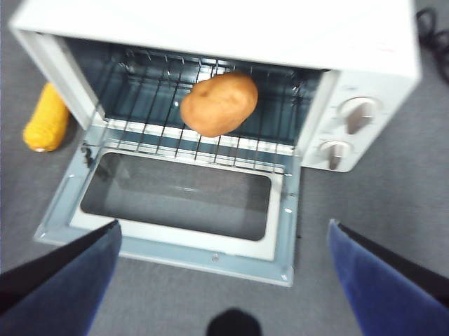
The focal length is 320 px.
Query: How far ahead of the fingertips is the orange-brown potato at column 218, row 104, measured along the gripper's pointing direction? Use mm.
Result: The orange-brown potato at column 218, row 104: 218 millimetres.
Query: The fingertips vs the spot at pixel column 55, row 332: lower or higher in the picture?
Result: In the picture, the fingertips appear higher than the spot at pixel column 55, row 332.
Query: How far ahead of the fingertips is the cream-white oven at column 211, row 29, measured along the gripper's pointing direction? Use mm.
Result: The cream-white oven at column 211, row 29: 190 millimetres.
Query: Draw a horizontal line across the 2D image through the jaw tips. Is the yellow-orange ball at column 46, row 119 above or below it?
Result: The yellow-orange ball at column 46, row 119 appears above the jaw tips in the 2D image.
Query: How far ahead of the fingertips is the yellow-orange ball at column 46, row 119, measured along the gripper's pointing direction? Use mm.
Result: The yellow-orange ball at column 46, row 119: 311 millimetres.
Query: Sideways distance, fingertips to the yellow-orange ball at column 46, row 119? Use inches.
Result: That's 9.8 inches to the left.
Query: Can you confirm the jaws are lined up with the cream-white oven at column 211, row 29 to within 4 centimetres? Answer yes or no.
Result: no
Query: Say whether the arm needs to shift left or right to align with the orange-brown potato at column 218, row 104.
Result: The orange-brown potato at column 218, row 104? left.
